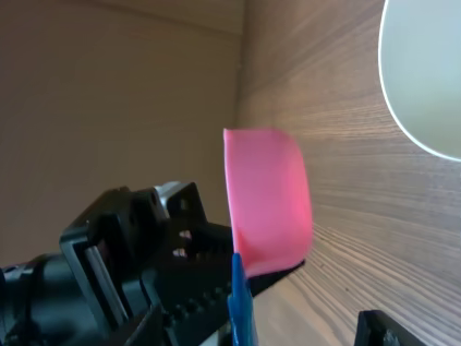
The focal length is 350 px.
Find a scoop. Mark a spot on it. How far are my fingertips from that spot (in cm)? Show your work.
Where the fingertips would meet: pixel (263, 325), depth ≈ 9.5 cm
Scoop: pixel (264, 163), depth ≈ 15.3 cm
Ahead = object depth - fingertip depth = 15.3 - 9.5 = 5.8 cm
Right of the fingertips ≈ 0.0 cm
Down from the fingertips ≈ -4.9 cm
Straight-line distance = √(ahead² + right² + down²) = √(5.8² + 0.0² + (-4.9)²) = 7.6 cm
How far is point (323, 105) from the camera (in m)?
0.502
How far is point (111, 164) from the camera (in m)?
0.808
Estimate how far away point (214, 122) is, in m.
0.876
